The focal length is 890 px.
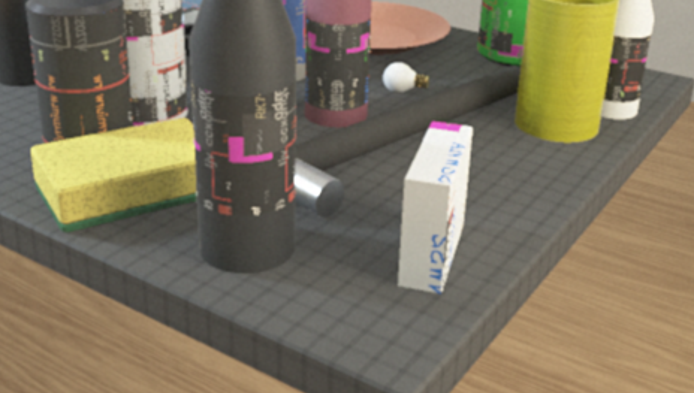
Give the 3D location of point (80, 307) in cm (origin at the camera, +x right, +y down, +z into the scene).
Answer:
(-56.8, 23.4, 190.7)

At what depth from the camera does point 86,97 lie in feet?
2.031

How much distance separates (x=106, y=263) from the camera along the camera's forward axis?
546 millimetres

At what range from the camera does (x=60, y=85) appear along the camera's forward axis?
2.013 ft

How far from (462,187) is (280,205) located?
0.117 meters

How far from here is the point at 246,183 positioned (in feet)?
1.664

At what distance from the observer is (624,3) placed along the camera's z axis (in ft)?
2.359

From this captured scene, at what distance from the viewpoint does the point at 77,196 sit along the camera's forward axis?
56.3 centimetres

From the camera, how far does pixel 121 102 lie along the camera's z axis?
25.21 inches

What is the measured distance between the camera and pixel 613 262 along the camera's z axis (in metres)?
2.123

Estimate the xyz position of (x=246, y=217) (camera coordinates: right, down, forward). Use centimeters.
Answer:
(-5.9, 1.2, 51.8)

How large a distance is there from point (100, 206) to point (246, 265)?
0.112m

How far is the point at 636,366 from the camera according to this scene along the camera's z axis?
1.787 metres

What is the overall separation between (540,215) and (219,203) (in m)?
0.226

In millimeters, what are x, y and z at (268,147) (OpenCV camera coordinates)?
(-44, -28, 501)

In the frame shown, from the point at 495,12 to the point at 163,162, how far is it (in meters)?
0.398
